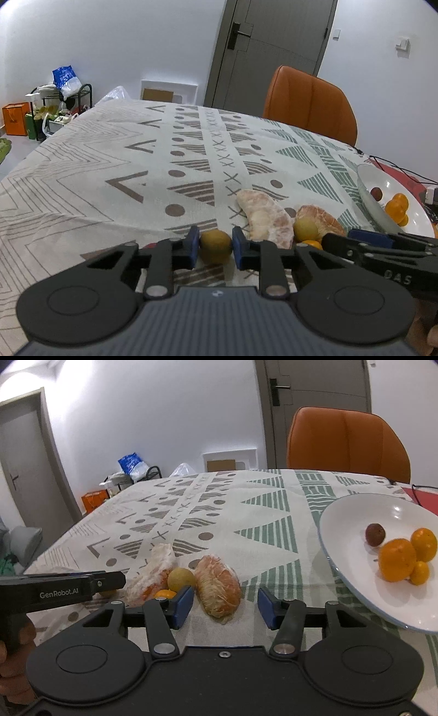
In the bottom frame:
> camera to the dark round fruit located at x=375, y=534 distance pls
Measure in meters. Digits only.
0.176
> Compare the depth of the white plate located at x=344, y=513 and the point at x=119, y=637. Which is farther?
white plate located at x=344, y=513
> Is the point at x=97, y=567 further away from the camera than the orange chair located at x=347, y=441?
no
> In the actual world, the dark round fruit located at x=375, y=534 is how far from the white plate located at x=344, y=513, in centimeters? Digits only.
4.4
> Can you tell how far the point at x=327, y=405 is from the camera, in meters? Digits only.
1.120
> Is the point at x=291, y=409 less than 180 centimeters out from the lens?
yes
